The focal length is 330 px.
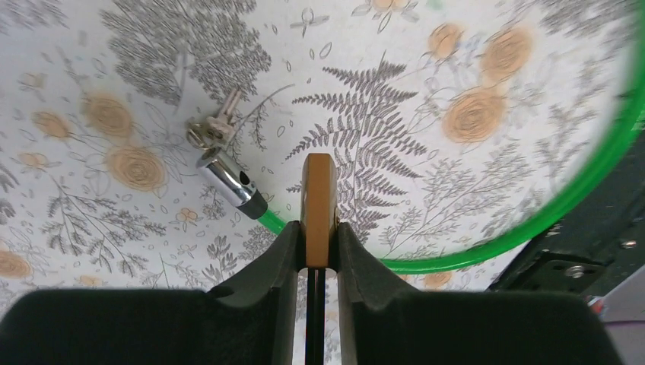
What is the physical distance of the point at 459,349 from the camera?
30 millimetres

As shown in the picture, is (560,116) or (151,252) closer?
(560,116)

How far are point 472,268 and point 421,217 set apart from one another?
9.4cm

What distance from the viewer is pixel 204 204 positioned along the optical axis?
10.10 inches

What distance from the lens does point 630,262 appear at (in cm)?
31.6

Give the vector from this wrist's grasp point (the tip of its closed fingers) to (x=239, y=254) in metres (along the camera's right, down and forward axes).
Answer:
(-0.073, 0.043, 0.144)

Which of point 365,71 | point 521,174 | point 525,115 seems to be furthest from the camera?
point 521,174

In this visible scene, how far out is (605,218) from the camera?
0.921ft

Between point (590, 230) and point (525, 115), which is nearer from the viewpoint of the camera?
point (525, 115)

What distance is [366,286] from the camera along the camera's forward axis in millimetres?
78

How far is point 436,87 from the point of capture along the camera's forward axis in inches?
8.04

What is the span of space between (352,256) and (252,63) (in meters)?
0.14

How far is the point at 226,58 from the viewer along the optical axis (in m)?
0.19

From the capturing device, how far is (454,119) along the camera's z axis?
0.22 meters

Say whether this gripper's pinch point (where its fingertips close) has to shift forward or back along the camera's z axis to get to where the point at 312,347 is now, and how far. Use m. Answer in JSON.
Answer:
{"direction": "back", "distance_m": 0.039}

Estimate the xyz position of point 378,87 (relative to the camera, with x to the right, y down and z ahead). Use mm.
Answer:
(34, -61, 203)

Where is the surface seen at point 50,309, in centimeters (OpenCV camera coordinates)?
(-2.8, 1.2, 3.3)

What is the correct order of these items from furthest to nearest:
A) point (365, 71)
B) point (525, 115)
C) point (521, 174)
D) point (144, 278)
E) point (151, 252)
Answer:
point (144, 278) → point (151, 252) → point (521, 174) → point (525, 115) → point (365, 71)

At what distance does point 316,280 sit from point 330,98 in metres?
0.13

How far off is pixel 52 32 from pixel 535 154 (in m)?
0.32

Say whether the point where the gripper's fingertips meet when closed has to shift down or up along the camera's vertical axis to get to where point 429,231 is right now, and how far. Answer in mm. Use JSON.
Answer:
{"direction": "down", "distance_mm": 21}

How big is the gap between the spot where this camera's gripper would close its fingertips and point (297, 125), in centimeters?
9.1

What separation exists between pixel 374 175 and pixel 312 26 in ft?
0.37

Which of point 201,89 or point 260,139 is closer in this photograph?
point 201,89

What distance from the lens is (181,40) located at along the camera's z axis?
18.2cm

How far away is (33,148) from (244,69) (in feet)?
0.52

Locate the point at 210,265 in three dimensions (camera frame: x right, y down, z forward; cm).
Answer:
(-10.5, 7.4, 30.2)
